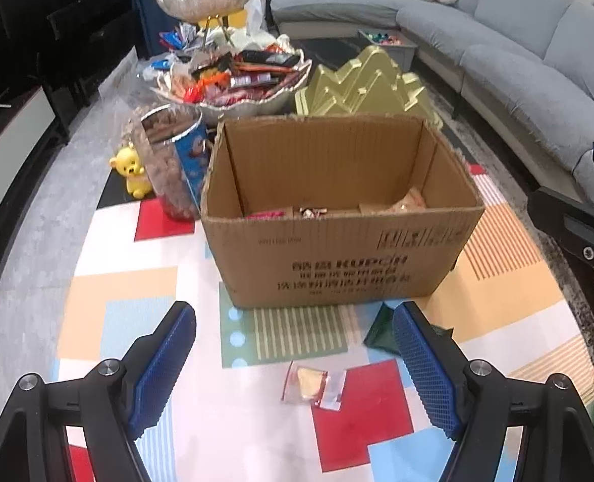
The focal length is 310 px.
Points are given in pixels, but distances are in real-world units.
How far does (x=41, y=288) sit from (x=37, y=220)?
392 mm

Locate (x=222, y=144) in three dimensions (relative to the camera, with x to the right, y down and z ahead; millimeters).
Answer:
(-77, -99, 303)

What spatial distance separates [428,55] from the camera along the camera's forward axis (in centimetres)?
130.6

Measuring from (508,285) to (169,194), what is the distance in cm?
47.0

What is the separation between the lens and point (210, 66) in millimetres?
514

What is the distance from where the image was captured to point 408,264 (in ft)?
0.905

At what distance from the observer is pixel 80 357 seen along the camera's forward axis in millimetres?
301

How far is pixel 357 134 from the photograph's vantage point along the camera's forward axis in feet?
1.073

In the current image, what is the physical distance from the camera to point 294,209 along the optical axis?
0.417 meters

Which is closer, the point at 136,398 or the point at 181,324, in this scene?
the point at 136,398

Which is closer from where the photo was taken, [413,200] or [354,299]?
[354,299]

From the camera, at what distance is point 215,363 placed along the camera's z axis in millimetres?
307

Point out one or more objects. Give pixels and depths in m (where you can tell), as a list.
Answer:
- gold mountain-shaped tray (366, 87): 0.361 m
- clear snack packet (315, 384)
- cardboard box (342, 255): 0.258 m
- grey sofa (549, 52)
- tiered bowl stand (236, 82): 0.441 m

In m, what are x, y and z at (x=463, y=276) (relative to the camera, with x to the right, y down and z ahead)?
(0.214, 0.048, 0.357)

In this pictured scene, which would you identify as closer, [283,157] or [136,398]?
[136,398]

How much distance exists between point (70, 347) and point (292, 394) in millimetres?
289

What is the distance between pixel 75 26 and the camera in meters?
1.049

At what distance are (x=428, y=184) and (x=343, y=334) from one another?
0.196 meters
